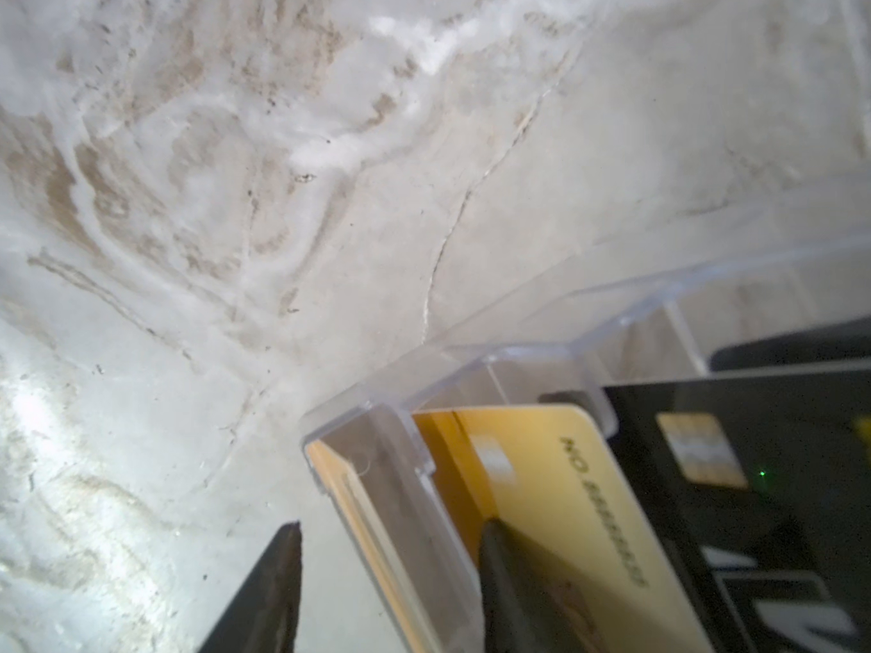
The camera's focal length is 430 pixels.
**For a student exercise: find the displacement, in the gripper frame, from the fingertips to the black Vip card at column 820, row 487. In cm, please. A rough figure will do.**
The black Vip card at column 820, row 487 is 5 centimetres to the right, 5 centimetres up and 3 centimetres back.

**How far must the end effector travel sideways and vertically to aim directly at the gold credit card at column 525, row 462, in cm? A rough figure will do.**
3 centimetres to the right and 3 centimetres up to line up with the gold credit card at column 525, row 462.

